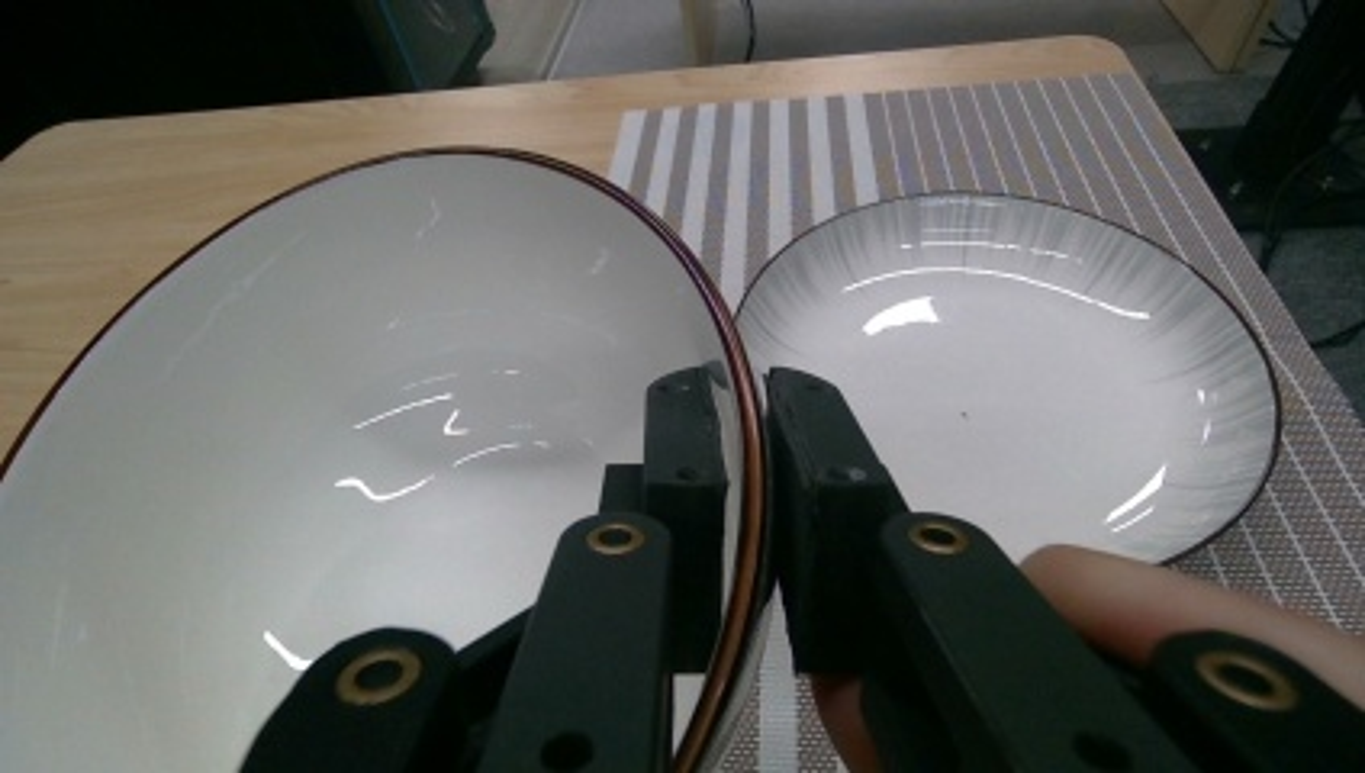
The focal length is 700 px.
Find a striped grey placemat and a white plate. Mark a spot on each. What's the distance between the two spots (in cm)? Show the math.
Striped grey placemat: at (745, 169), depth ≈ 39.5 cm
White plate: at (1051, 372), depth ≈ 27.0 cm
Gap in the image plane ≈ 15.9 cm
Depth gap = 39.5 - 27.0 = 12.5 cm
Distance = √(gap in the image plane² + depth gap²) = √(15.9² + 12.5²) = 20.2 cm
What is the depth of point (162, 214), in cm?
45.8
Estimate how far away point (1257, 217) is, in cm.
122.3
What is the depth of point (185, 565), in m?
0.154
